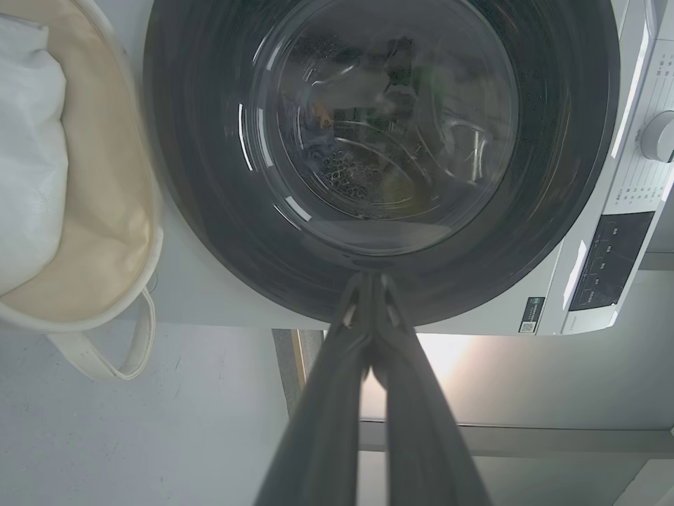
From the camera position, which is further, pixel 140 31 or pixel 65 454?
pixel 65 454

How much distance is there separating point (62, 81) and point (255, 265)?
29.7 cm

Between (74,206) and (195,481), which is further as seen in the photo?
(195,481)

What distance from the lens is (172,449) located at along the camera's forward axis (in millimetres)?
892

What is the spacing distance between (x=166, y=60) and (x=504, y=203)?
0.391m

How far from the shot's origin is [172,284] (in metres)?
0.569

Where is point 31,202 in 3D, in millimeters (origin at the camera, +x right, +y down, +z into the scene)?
(-344, -57, 419)

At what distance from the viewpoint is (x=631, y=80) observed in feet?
1.053

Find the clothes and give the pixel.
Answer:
[318, 112]

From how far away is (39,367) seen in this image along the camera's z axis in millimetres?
549

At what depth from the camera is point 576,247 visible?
42.8cm

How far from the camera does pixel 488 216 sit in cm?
39.8

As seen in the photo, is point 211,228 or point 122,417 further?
point 122,417

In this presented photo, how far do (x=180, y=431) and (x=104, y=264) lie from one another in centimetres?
70.2

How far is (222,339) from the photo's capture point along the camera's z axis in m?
1.116

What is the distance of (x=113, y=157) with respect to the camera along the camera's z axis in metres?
0.435

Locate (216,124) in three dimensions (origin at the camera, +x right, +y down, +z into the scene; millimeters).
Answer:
(-134, -144, 399)

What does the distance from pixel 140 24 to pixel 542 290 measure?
59.5 centimetres
